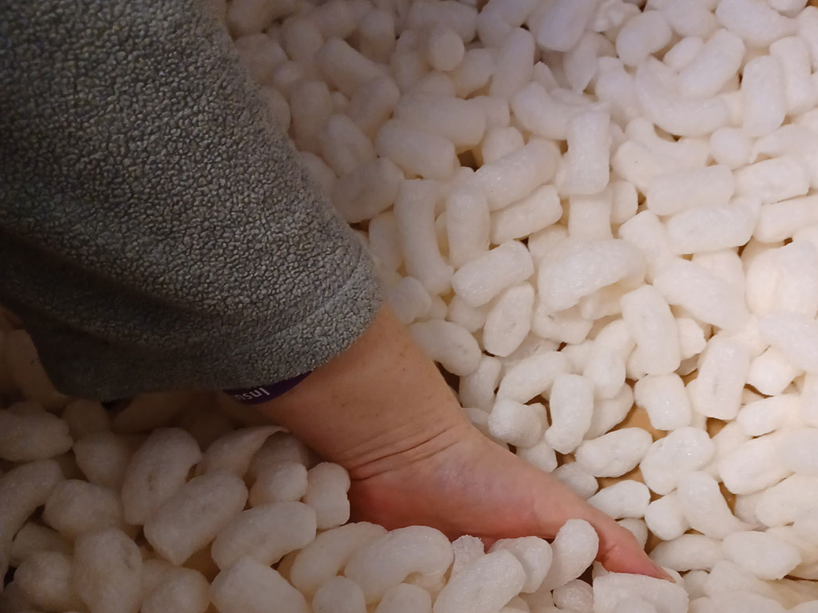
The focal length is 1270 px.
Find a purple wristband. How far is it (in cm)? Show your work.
Pixel: (265, 390)
Edge pixels: (233, 398), (310, 371)
Size in the image = √((310 - 233)² + (398 - 371)²) = 82 px
Actual size ≈ 2.9 cm
Distance = focal length × actual size / size in the image = 1270 × 2.9 / 82 = 44.9 cm
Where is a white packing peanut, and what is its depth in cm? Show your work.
Pixel: (421, 235)
Edge pixels: (409, 180), (434, 294)
Size in the image = √((434 - 409)² + (294 - 180)²) = 117 px
Actual size ≈ 4.8 cm
Distance = focal length × actual size / size in the image = 1270 × 4.8 / 117 = 52.1 cm
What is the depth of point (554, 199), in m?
0.540
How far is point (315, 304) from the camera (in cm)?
42.0
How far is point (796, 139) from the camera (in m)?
0.548
